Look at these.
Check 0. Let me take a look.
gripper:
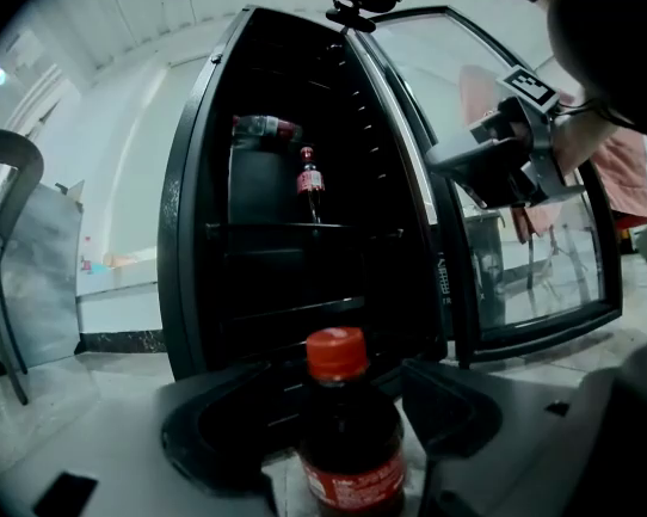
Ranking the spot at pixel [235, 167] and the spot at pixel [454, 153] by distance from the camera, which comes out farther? the spot at pixel [235, 167]
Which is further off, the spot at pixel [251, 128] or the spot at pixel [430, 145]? the spot at pixel [251, 128]
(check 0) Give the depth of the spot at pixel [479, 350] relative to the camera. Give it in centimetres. approx. 18.9 centimeters
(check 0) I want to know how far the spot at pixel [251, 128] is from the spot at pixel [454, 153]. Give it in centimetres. approx. 58.1 centimeters
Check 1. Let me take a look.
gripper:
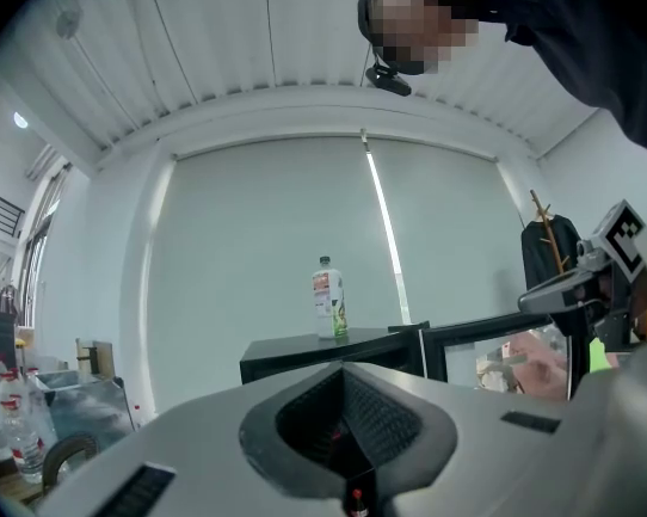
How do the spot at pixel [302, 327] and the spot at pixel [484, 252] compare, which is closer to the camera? the spot at pixel [302, 327]
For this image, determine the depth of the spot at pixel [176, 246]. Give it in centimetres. approx. 122.3 centimeters
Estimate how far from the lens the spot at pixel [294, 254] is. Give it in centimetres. approx. 120.3 centimeters
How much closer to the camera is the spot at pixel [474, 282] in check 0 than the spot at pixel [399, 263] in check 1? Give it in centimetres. 96.7 centimeters
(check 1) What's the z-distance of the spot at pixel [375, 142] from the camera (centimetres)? approx. 155.0 centimeters
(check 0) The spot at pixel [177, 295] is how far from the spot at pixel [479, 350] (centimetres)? approx. 37.0 centimeters
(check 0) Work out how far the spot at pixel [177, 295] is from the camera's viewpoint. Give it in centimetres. approx. 12.8 centimeters
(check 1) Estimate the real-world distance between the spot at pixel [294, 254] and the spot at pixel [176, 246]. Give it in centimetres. approx. 96.8 centimeters
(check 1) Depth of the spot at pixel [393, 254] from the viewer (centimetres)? approx. 119.9 centimeters
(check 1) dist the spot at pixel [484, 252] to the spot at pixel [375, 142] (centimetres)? approx. 143.9 centimeters
